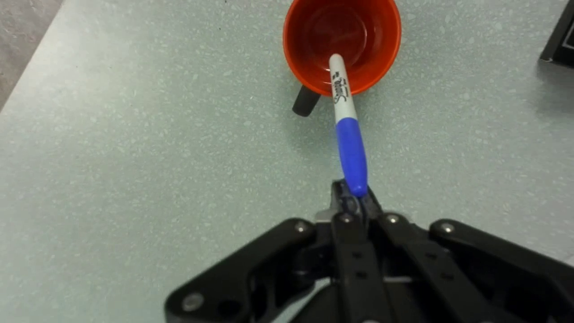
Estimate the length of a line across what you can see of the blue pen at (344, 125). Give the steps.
True size ≈ 1.2 cm
Edges: (335, 128), (357, 123)
Size in the image = √((357 − 335)² + (128 − 123)²) = 23 px
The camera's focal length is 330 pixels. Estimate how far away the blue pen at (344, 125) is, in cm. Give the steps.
Distance from the camera = focal length × true size ÷ size in the image = 330 × 1.2 ÷ 23 = 17.2 cm
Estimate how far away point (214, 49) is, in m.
0.339
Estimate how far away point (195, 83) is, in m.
0.353
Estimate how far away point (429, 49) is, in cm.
32.3
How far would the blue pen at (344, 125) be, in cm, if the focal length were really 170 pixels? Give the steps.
Distance from the camera = focal length × true size ÷ size in the image = 170 × 1.2 ÷ 23 = 8.9 cm
